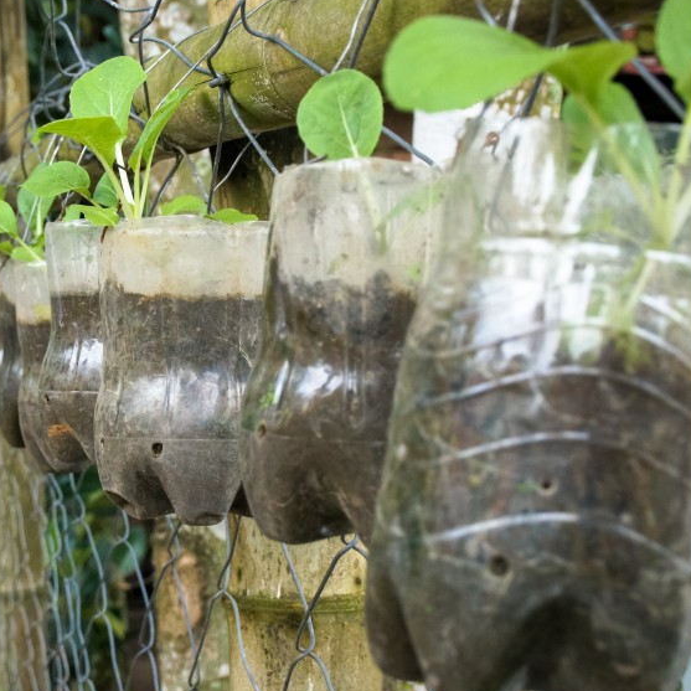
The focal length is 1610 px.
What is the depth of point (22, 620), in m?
1.768
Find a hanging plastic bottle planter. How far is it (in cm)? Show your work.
Pixel: (556, 427)
Edge pixels: (520, 686), (602, 137)
Span in the image = sqrt((602 - 520)^2 + (686 - 137)^2) = 555 px
Actual span: about 16.2 cm
Distance = focal length * actual span / span in the image = 1610 * 16.2 / 555 = 47.0 cm
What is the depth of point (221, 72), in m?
0.795
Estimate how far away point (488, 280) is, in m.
0.482
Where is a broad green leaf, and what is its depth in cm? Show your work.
Pixel: (457, 63)
Edge pixels: (382, 72), (553, 52)
Span in the image = sqrt((553 - 382)^2 + (72 - 52)^2) = 172 px
Actual span: about 5.0 cm
Distance = focal length * actual span / span in the image = 1610 * 5.0 / 172 = 46.8 cm
